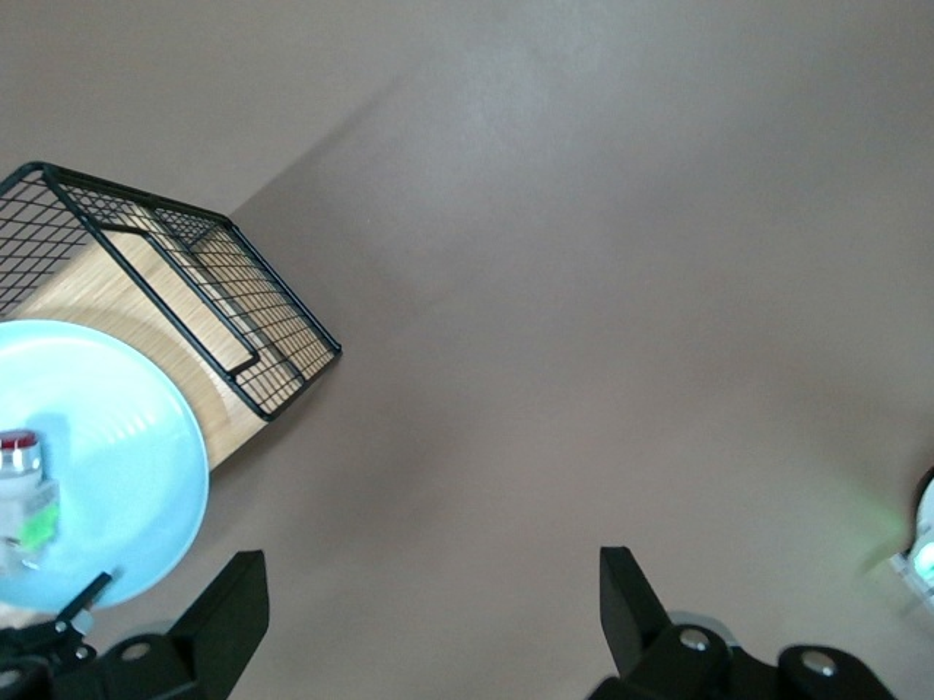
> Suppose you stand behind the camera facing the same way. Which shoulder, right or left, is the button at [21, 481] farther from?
right
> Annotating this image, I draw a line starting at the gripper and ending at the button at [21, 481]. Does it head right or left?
left
